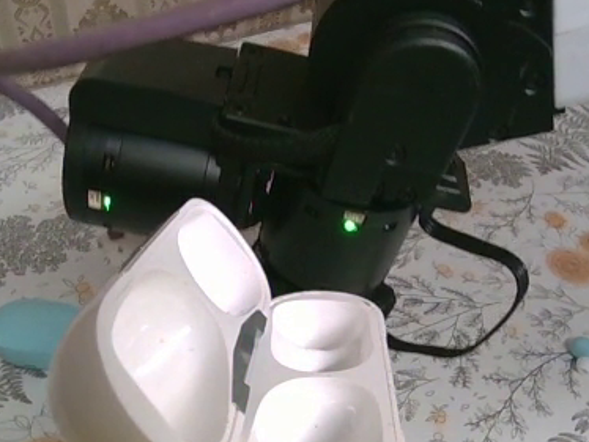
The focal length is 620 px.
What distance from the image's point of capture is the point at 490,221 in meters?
0.523

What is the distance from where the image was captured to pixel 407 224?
0.710ft

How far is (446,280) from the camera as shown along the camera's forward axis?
1.525ft

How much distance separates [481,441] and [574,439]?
0.061 meters

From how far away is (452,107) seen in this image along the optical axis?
0.534ft

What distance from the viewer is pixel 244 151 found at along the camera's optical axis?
19.8cm

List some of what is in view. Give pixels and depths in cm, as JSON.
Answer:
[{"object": "open charging case", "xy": [309, 434], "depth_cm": 6.9}]

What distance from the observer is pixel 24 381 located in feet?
1.216

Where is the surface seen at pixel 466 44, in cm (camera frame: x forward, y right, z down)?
(15.8, 4.3, -4.4)

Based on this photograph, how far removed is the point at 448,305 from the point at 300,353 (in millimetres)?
378

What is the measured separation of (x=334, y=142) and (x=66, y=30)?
552 mm

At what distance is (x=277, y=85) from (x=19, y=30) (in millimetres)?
505

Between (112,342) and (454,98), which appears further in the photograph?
(454,98)

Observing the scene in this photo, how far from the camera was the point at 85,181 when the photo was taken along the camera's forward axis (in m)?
0.207

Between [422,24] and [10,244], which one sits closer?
[422,24]

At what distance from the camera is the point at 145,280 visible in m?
0.072

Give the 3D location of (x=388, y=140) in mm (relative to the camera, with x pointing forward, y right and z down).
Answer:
(173, 26, -22)

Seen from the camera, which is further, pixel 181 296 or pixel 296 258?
pixel 296 258
